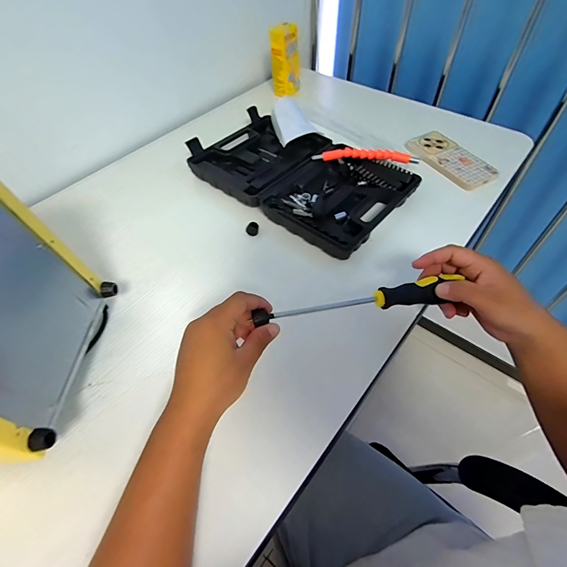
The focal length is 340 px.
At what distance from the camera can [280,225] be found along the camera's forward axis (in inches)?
20.13

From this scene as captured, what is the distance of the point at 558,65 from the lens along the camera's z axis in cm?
69.4

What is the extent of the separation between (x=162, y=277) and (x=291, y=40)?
0.60 metres

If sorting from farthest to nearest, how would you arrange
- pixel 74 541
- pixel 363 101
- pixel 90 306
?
pixel 363 101
pixel 90 306
pixel 74 541

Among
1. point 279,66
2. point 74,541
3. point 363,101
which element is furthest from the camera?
point 363,101

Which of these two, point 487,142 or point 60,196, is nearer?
point 60,196

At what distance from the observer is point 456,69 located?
775 mm

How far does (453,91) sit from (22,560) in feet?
3.52

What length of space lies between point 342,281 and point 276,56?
0.57m

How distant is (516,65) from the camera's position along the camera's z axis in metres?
0.73

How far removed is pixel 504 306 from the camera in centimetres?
32.0

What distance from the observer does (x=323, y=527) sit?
0.47 m

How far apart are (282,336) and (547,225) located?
4.306 ft

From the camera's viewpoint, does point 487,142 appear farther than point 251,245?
Yes

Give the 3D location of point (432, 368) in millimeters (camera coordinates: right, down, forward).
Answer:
(497, 284, 1141)

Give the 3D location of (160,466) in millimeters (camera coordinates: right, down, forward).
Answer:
(-87, 129, 245)

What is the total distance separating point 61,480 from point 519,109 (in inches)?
41.84

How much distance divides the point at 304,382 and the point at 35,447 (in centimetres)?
26.6

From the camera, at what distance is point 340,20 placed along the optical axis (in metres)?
0.91

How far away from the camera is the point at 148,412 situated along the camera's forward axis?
379 mm

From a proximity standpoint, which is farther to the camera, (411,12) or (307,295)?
(411,12)

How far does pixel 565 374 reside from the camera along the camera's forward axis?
32.4cm

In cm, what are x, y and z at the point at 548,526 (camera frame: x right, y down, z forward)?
(18.1, 16.6, 23.3)
